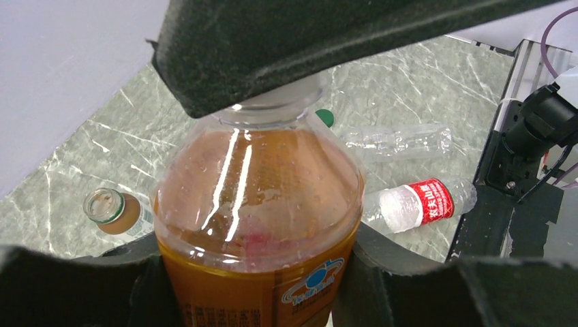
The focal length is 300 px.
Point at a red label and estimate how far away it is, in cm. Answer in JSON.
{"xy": [430, 189], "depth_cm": 42.9}
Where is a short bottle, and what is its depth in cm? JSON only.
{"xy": [113, 208], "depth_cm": 33.6}
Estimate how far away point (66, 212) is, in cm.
50.4
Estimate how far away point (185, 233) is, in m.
0.068
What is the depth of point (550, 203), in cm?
46.7
